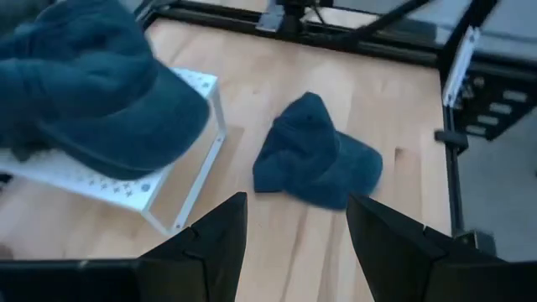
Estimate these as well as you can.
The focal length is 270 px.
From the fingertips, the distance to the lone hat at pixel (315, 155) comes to 333 millimetres.
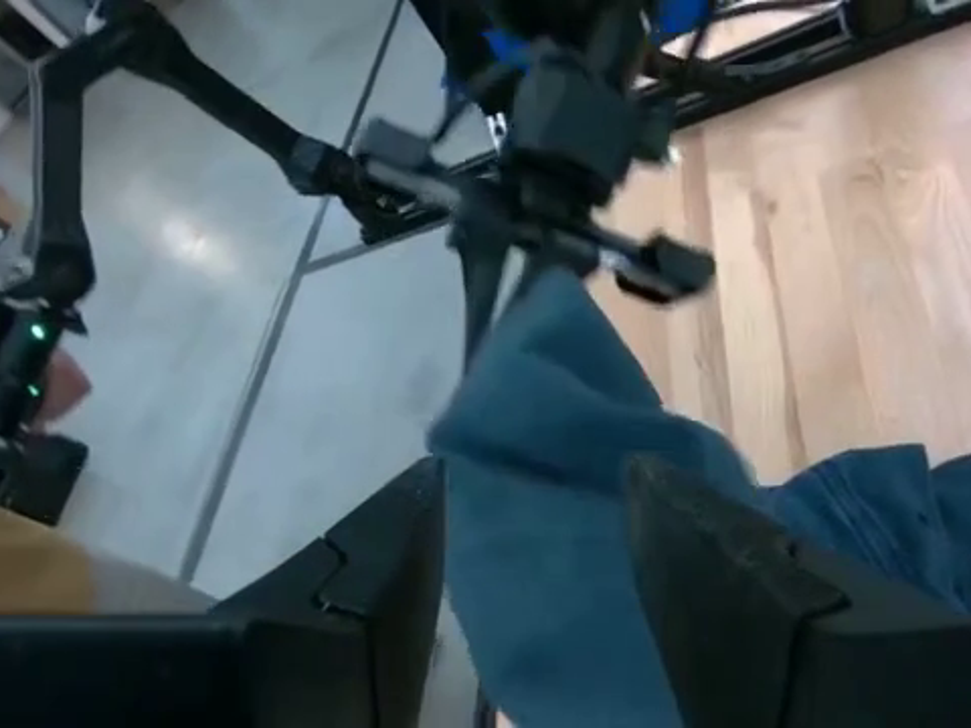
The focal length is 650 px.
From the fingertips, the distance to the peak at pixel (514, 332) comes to 143 millimetres.
